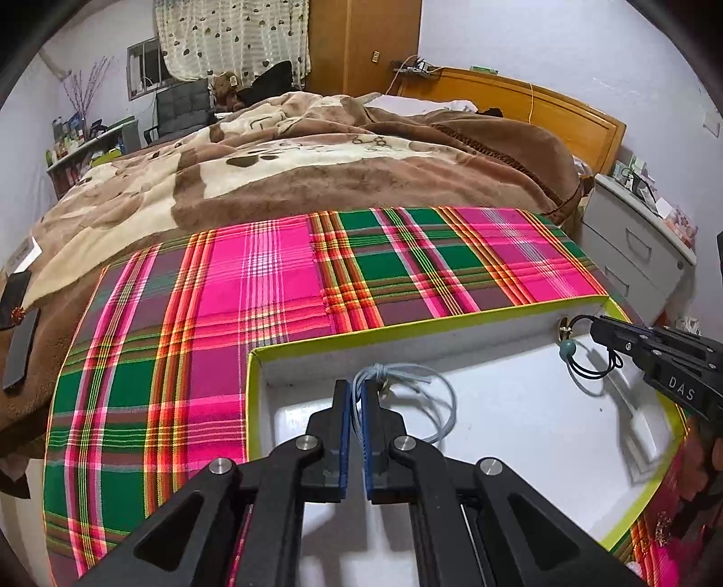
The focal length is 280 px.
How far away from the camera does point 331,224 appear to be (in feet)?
0.851

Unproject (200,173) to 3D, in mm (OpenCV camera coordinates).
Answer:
(-360, -326, 500)

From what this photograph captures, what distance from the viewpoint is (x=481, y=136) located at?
0.671 m

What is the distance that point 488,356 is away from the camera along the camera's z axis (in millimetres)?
162

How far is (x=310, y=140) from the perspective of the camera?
2.312ft

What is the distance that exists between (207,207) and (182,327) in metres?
0.331

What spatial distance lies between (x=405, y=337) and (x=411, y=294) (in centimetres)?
6.9

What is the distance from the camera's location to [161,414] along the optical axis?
12.4 centimetres

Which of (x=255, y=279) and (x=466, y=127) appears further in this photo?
(x=466, y=127)

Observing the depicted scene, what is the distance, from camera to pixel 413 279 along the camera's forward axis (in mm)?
213

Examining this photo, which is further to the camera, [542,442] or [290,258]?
[290,258]

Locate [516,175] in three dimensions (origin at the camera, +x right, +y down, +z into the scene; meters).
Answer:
(0.414, -0.369, 0.574)

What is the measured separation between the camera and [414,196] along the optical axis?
0.472 meters

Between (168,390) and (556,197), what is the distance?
84.6 centimetres

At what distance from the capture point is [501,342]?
0.162 meters

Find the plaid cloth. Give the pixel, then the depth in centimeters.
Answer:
[270,294], 19.4 centimeters

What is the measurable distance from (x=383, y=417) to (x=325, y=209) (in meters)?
0.387

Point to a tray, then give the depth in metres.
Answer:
(452, 327), 0.144 metres

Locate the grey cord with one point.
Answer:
(440, 398)

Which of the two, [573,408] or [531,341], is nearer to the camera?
[573,408]
